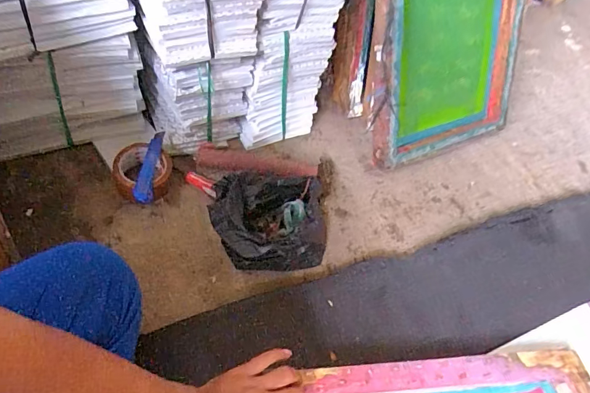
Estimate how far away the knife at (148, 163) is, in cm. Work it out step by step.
Opposite edges: (156, 133), (143, 204)
Real size across the view ≈ 13.4 cm
Size in pixels = sqrt((156 - 143)^2 + (204 - 133)^2) = 72 px
Focal length ≈ 410 px
Depth = focal length * real size / size in pixels = 410 * 13.4 / 72 = 76.3 cm
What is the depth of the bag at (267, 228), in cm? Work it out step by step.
Opposite edges: (210, 222), (326, 222)
Real size across the view ≈ 19.3 cm
Size in pixels = 326 - 210 = 116 px
Depth = focal length * real size / size in pixels = 410 * 19.3 / 116 = 68.2 cm
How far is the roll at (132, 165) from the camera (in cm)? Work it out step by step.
Opposite edges: (111, 172), (171, 172)
Real size across the view ≈ 11.0 cm
Size in pixels = 171 - 111 = 60 px
Depth = focal length * real size / size in pixels = 410 * 11.0 / 60 = 75.2 cm
